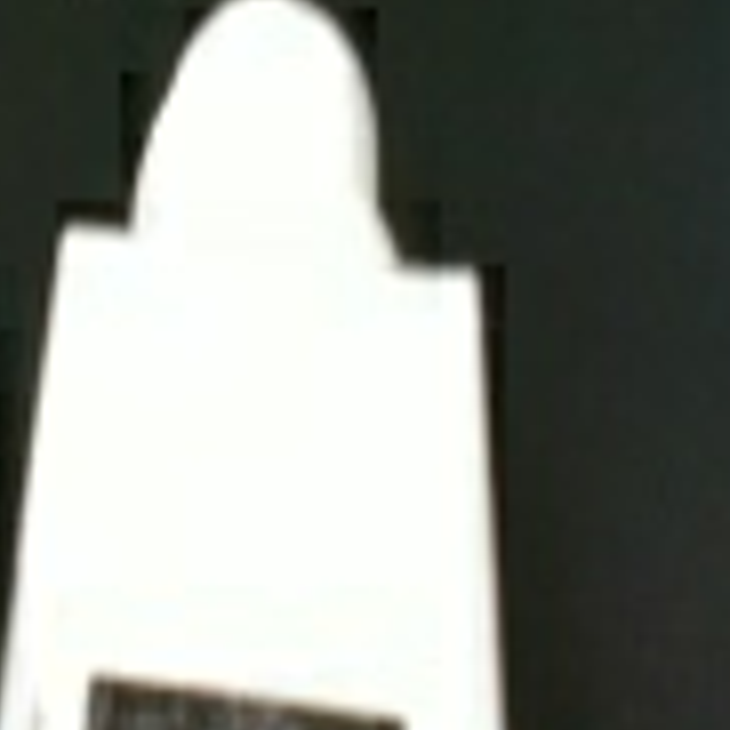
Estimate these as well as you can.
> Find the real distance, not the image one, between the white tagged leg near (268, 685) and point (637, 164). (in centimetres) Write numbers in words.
Eight centimetres
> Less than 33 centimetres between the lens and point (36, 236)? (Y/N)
Y
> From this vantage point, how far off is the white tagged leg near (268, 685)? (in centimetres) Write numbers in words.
Eight centimetres
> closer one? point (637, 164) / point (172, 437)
Point (172, 437)
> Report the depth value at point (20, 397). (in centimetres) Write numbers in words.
Twelve centimetres
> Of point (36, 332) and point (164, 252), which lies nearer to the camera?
Point (164, 252)
